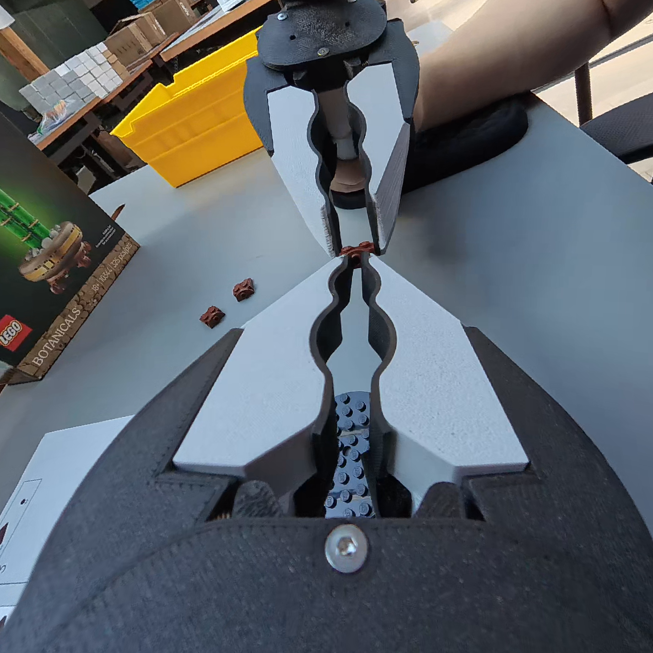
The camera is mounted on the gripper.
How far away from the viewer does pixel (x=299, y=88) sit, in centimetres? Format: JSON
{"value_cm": 18}
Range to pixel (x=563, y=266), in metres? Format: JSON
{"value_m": 0.19}
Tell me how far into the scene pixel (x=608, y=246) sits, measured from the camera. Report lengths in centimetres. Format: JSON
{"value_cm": 19}
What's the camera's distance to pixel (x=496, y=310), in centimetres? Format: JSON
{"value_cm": 20}
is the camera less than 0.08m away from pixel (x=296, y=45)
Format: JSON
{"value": false}
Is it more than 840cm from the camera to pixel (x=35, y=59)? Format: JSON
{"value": false}
